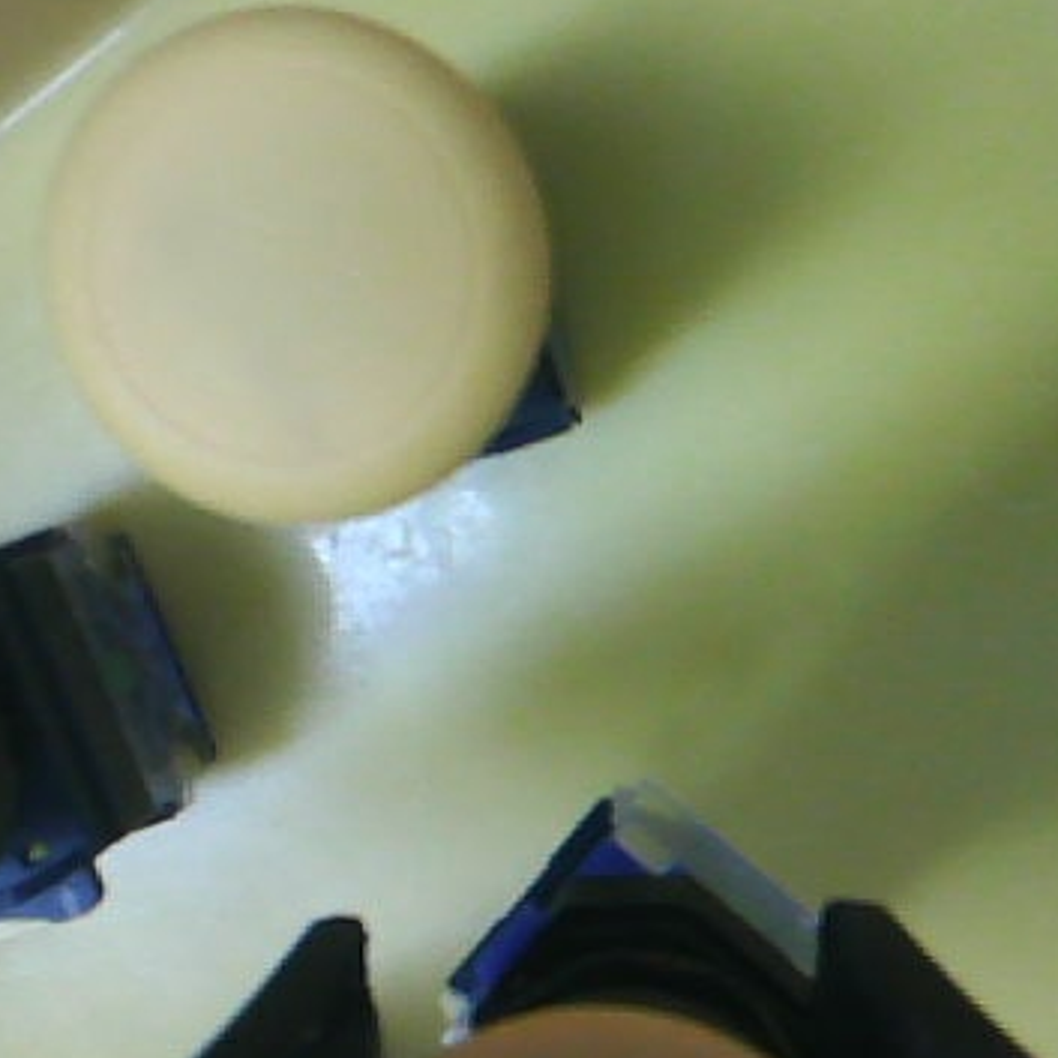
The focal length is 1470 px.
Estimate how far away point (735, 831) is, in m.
0.196
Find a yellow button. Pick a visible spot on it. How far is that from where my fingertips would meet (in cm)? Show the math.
Where the fingertips would meet: at (628, 1029), depth ≈ 11.7 cm
Yellow button: at (295, 256), depth ≈ 11.4 cm
Forward = object depth - fingertip depth = 11.4 - 11.7 = -0.3 cm
Right of the fingertips ≈ -2.6 cm
Down from the fingertips ≈ -6.0 cm
Distance = √(forward² + right² + down²) = √((-0.3)² + (-2.6)² + (-6.0)²) = 6.5 cm
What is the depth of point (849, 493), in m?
0.191
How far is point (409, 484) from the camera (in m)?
0.117
